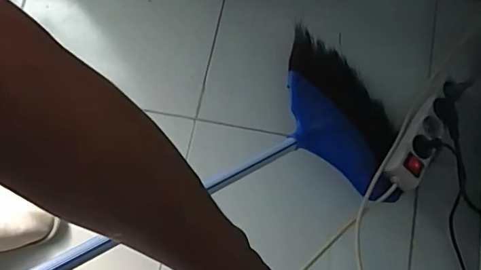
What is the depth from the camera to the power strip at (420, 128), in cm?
69.6
